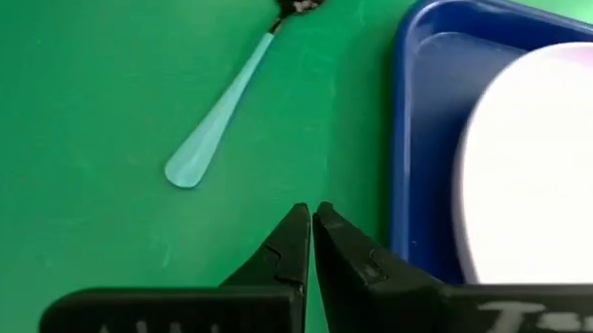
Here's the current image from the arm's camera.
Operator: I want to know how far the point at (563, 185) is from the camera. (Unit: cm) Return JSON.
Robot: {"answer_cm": 21.4}
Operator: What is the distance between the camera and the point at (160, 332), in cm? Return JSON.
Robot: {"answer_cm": 3.5}
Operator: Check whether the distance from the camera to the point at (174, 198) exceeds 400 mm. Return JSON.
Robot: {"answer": false}
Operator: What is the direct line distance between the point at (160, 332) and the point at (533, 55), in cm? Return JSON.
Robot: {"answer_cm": 24.0}
